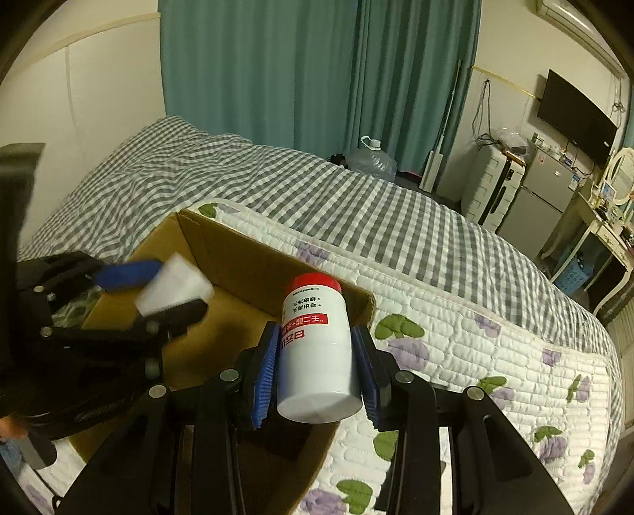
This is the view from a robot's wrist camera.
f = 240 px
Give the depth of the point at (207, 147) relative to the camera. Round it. The point at (207, 147) sits about 19 in away.
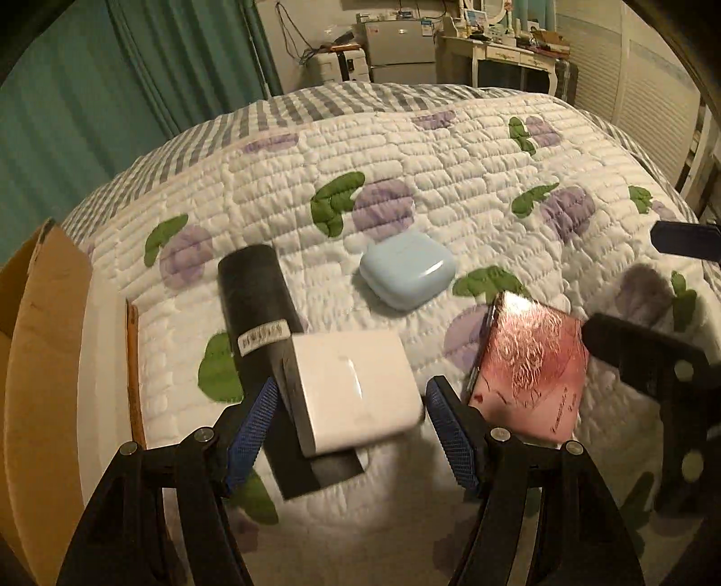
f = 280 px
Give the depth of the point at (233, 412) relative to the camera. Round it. The point at (233, 412) sits about 3 in away.
